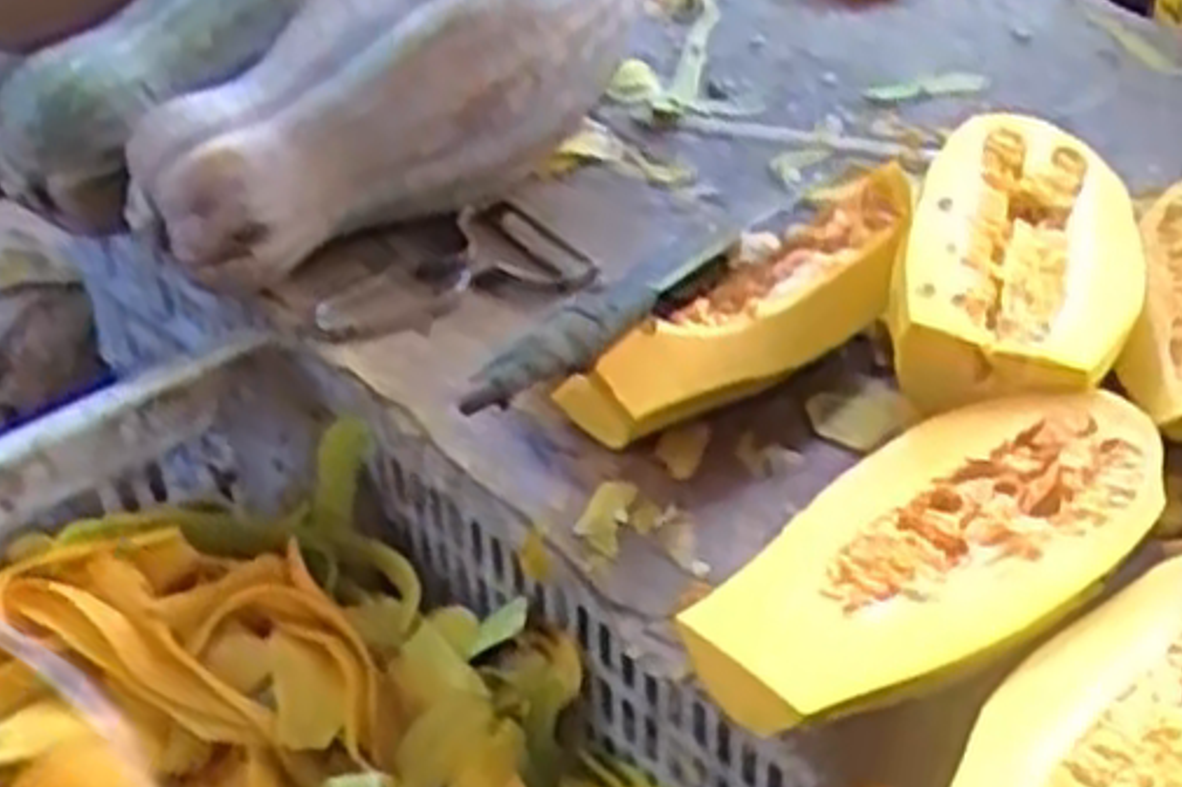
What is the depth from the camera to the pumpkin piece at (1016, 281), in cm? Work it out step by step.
Edge pixels: (1016, 113), (1016, 393)
Physical size across the view ≈ 14.1 cm
Size in the image = 393 - 113 = 280 px
Focal length ≈ 1630 px
Distance from the camera = focal length × physical size / size in the image = 1630 × 14.1 / 280 = 82.1 cm
